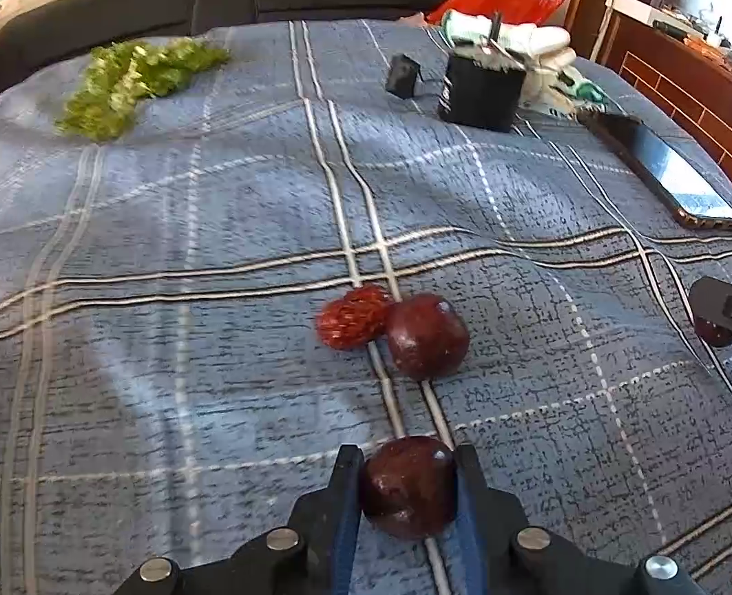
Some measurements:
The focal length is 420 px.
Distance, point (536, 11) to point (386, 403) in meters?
Approximately 1.085 m.

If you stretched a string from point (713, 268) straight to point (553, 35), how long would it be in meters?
It comes to 0.200 m.

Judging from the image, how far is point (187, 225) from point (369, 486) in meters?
Somewhere around 0.146 m.

